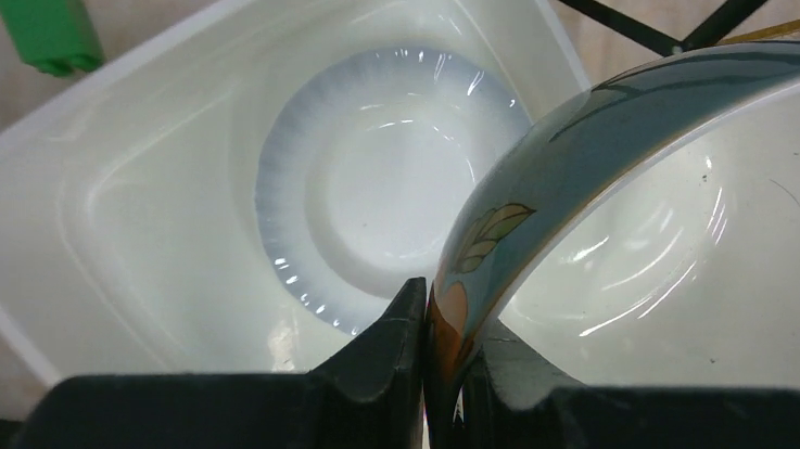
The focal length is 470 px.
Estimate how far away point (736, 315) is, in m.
0.168
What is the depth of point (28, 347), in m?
0.246
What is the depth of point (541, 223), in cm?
8.5
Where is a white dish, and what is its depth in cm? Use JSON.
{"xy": [397, 126], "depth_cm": 35.2}
